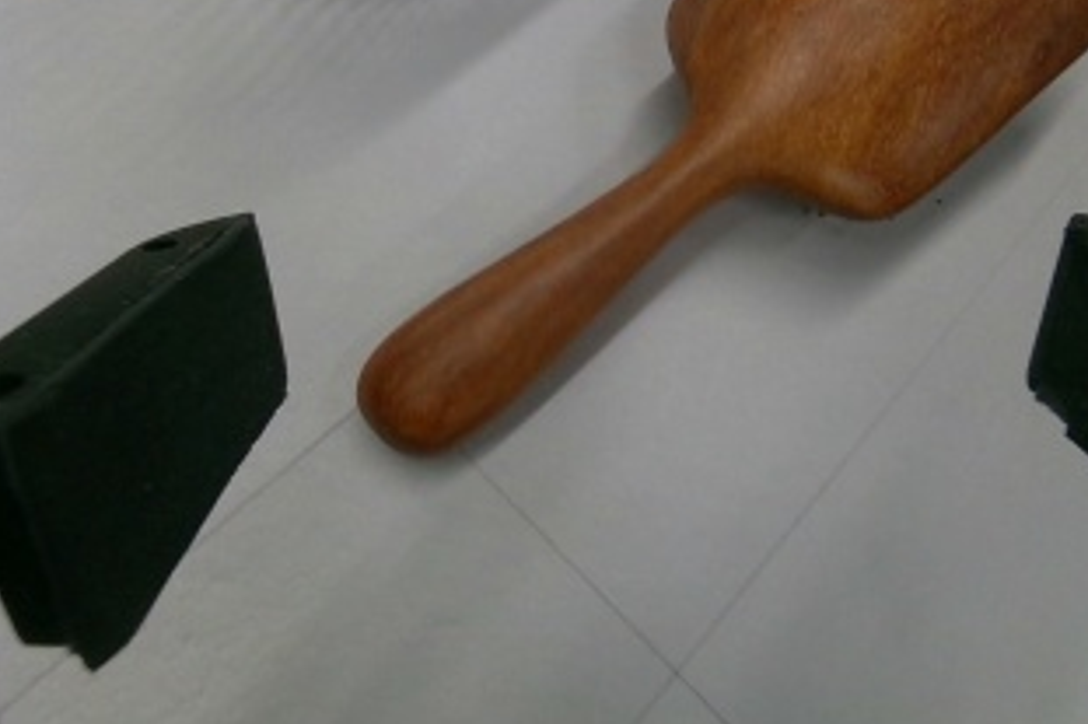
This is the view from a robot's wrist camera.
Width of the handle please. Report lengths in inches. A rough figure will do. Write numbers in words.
one inch
